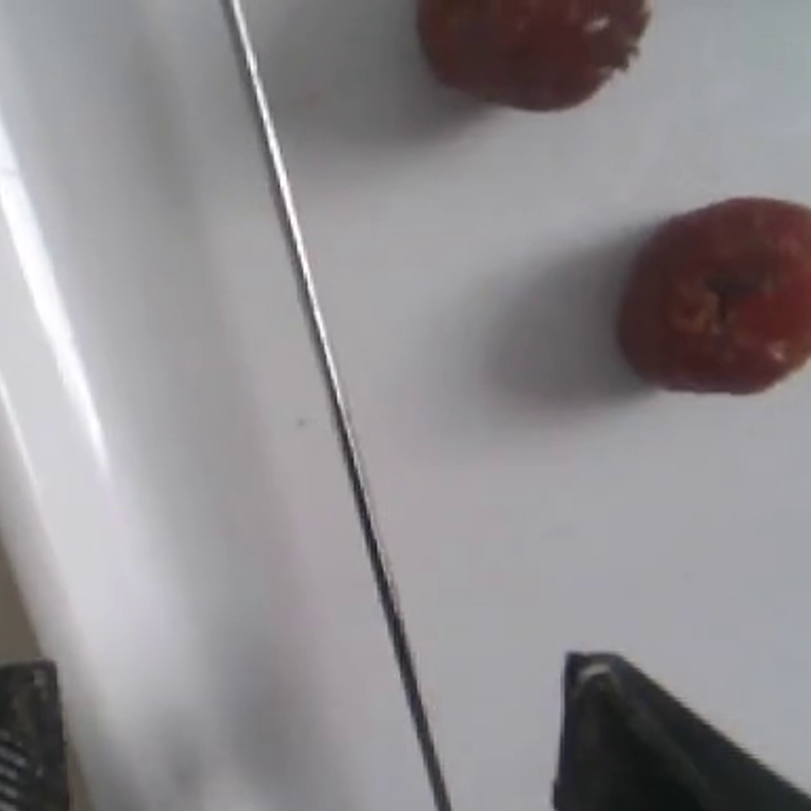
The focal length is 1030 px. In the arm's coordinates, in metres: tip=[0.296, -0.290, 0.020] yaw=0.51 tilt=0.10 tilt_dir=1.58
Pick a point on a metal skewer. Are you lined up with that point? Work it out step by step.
Metal skewer: at (283, 190)
Spot straight below the gripper: (299, 621)
Gap right in the picture ≈ -0.003 m
Gap up in the picture ≈ 0.061 m
Picture right, in the arm's axes = (cos(yaw), sin(yaw)) = (cos(0.51), sin(0.51)) = (0.873, 0.488)
Picture up, in the arm's axes = (-sin(yaw), cos(yaw)) = (-0.488, 0.873)
Move = gap right × picture right + gap up × picture up = -0.003 × (0.873, 0.488) + 0.061 × (-0.488, 0.873) = (-0.032, 0.052) m
Target = tip + move = (0.296, -0.290) + (-0.032, 0.052) = (0.264, -0.238) m
Length of the move = √((-0.032)² + 0.052²) = 0.061 m
Lined up (within 0.02 m)? 0.061 ≥ 0.02, so no
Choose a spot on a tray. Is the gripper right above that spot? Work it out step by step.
Tray: at (774, 548)
Spot straight below the gripper: (299, 621)
Gap right in the picture ≈ 0.068 m
Gap up in the picture ≈ 0.011 m
Picture right, in the arm's axes = (cos(yaw), sin(yaw)) = (cos(0.51), sin(0.51)) = (0.873, 0.488)
Picture up, in the arm's axes = (-sin(yaw), cos(yaw)) = (-0.488, 0.873)
Move = gap right × picture right + gap up × picture up = 0.068 × (0.873, 0.488) + 0.011 × (-0.488, 0.873) = (0.054, 0.043) m
Target = tip + move = (0.296, -0.290) + (0.054, 0.043) = (0.350, -0.247) m
Length of the move = √(0.054² + 0.043²) = 0.069 m
Lined up (within 0.02 m)? 0.069 ≥ 0.02, so no
